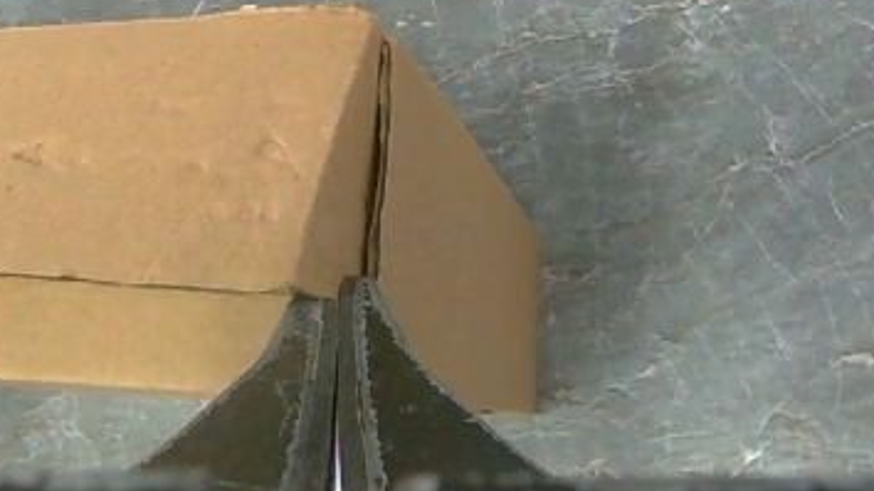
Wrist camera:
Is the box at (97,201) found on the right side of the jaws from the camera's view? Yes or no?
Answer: No.
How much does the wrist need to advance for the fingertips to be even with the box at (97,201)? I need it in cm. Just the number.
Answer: 1.5
